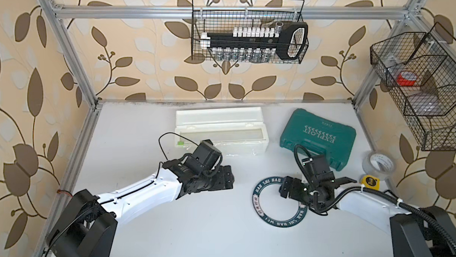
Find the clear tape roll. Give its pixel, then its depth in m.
(375, 164), 1.030 m
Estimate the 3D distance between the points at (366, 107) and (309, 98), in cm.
24.1
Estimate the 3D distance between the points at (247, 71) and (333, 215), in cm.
64.3
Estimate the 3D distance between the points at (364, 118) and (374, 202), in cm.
80.7
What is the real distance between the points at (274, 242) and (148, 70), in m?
0.794
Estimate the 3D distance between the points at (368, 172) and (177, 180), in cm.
75.1
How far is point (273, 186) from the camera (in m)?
0.961
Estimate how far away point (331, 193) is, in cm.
65.9
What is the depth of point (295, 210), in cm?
90.7
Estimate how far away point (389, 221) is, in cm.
47.5
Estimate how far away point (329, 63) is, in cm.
110.9
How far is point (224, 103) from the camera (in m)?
1.248
